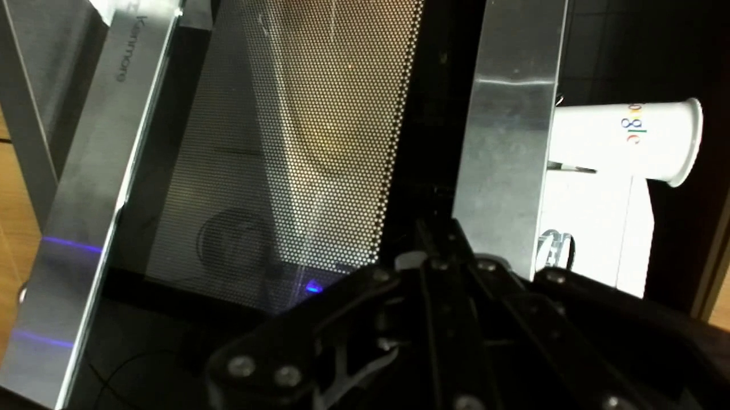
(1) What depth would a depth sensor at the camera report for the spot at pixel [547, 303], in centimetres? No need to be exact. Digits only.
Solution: 10
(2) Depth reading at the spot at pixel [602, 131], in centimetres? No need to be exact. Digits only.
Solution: 41
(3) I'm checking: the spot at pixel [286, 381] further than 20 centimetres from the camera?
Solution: no
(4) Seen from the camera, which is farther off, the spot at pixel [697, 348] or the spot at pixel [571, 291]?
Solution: spot at pixel [571, 291]
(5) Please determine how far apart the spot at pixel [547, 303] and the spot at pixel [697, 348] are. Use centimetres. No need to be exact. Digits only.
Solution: 3
